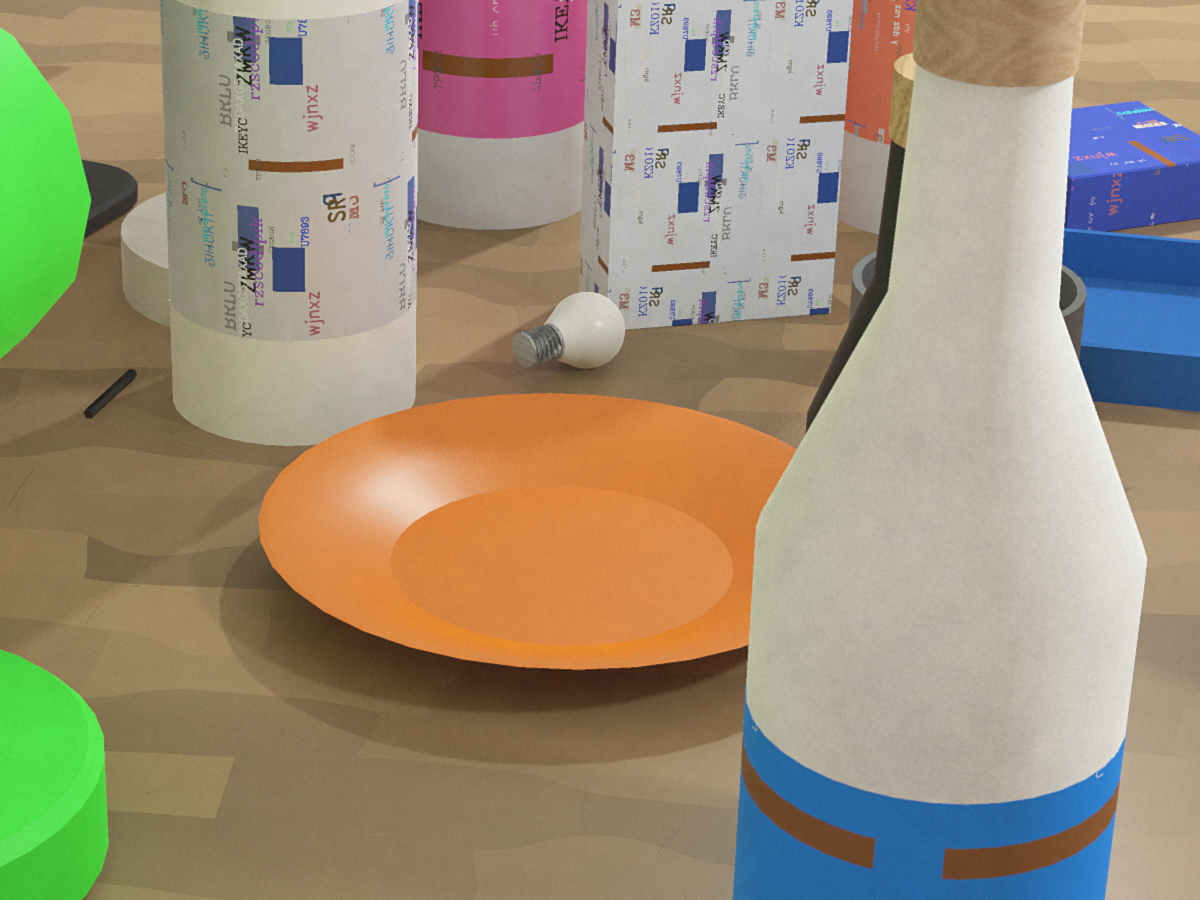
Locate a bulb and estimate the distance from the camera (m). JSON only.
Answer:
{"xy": [574, 334], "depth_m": 1.088}

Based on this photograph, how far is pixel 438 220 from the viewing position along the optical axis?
1.235 m

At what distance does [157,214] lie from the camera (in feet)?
3.838

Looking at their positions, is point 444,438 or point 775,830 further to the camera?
point 444,438

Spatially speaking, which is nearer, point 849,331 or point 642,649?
point 849,331

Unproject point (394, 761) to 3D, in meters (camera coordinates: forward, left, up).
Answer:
(0.851, 0.059, -0.090)

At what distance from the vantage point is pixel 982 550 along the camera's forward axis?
54.3 cm

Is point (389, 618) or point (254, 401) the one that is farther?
point (254, 401)

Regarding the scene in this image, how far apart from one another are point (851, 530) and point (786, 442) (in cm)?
50.4

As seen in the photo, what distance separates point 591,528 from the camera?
0.979 meters

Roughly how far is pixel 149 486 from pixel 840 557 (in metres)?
0.496

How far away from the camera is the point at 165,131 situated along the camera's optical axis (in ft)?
3.351

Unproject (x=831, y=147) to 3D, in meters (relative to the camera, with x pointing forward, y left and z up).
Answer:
(1.131, -0.088, 0.116)

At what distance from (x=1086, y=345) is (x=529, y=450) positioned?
218mm

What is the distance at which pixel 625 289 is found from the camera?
1.132 meters

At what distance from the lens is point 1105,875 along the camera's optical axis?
0.594 metres

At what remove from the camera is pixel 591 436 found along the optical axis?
102.3 cm

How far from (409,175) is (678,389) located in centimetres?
13.6
